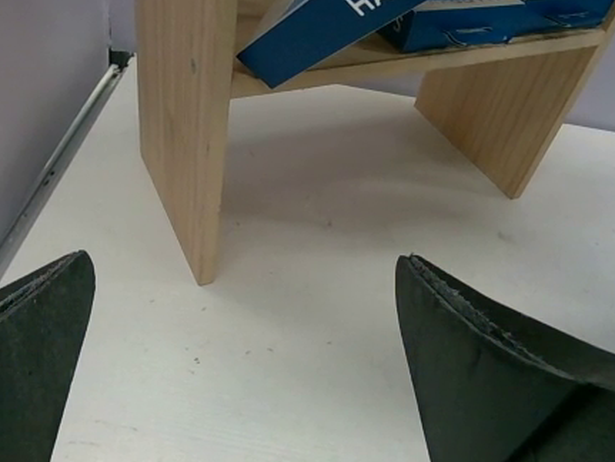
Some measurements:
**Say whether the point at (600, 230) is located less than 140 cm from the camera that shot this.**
yes

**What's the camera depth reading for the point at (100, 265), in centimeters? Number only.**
50.3

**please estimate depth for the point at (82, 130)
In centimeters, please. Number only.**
65.1

